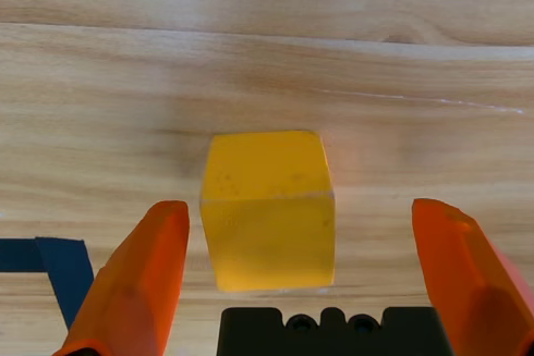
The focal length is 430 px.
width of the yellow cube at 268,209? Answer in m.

0.038 meters

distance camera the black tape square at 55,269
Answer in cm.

18.7 centimeters

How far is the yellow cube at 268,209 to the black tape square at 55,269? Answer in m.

0.120 meters

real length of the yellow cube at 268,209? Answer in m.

0.054 meters

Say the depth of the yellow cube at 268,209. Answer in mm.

122 millimeters

